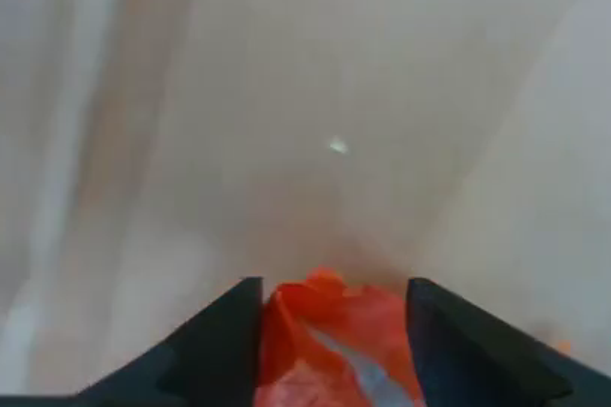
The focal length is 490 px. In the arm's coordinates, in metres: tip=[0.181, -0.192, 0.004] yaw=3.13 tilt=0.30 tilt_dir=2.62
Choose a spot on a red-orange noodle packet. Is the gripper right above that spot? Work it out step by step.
Red-orange noodle packet: at (331, 379)
Going straight down, the gripper lands at: (342, 302)
Gap right in the picture ≈ -0.006 m
Gap up in the picture ≈ -0.011 m
Picture right, in the arm's axes = (cos(yaw), sin(yaw)) = (cos(3.13), sin(3.13)) = (-1.000, 0.012)
Picture up, in the arm's axes = (-sin(yaw), cos(yaw)) = (-0.012, -1.000)
Move = gap right · picture right + gap up · picture up = -0.006 · (-1.000, 0.012) + (-0.011) · (-0.012, -1.000) = (0.006, 0.011) m
New position = tip + move = (0.181, -0.192) + (0.006, 0.011) = (0.187, -0.181) m
Length of the move = √(0.006² + 0.011²) = 0.013 m
Lined up (within 0.02 m)? 0.013 < 0.02, so yes
